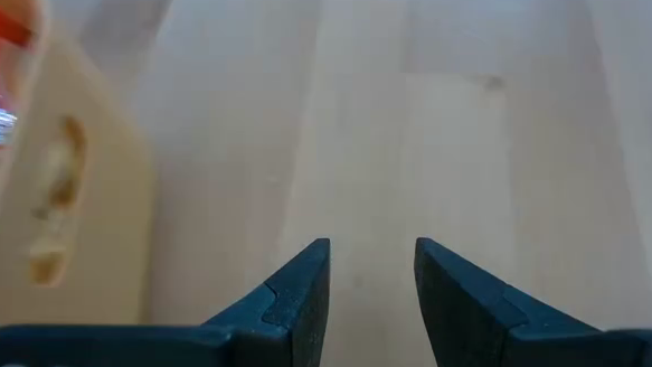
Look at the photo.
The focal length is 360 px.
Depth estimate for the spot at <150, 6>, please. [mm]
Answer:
approx. 214 millimetres
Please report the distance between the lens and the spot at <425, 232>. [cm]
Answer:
approx. 14.3 centimetres
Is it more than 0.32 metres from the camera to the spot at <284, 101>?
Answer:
no
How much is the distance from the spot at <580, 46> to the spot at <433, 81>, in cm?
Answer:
approx. 7.7 centimetres
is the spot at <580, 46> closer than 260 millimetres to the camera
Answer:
yes
